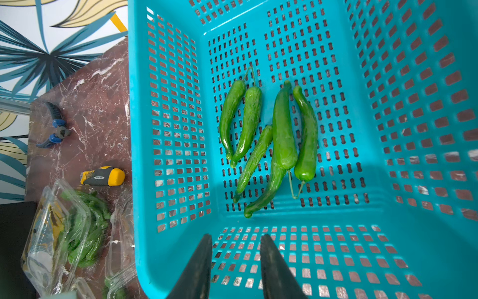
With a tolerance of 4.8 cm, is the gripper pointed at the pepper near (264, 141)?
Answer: yes
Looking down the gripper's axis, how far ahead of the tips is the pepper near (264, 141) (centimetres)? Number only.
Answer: 11.9
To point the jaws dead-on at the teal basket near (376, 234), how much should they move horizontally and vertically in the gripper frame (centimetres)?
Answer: right: 12.5 / down: 4.4
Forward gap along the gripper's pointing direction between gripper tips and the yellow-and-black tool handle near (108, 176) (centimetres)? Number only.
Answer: 19.6
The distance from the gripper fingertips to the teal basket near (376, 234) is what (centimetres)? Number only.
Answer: 13.8
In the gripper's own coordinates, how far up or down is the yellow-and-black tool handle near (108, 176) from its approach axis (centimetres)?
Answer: down: 9.9
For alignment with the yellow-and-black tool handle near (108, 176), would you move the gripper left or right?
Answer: left
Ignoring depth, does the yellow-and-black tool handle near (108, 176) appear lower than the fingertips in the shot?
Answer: no
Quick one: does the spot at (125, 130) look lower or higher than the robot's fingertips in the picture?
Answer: higher
